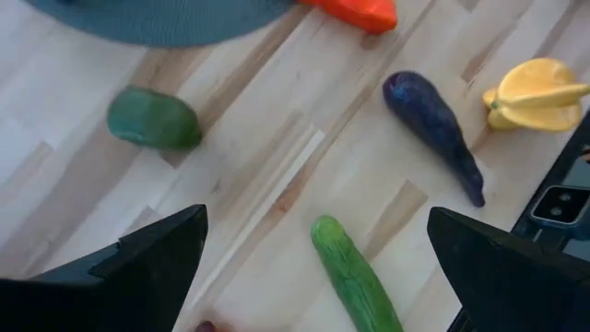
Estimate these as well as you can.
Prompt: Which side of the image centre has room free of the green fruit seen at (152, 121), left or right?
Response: right

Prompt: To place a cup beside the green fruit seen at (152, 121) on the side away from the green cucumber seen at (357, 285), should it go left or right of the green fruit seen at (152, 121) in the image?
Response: left

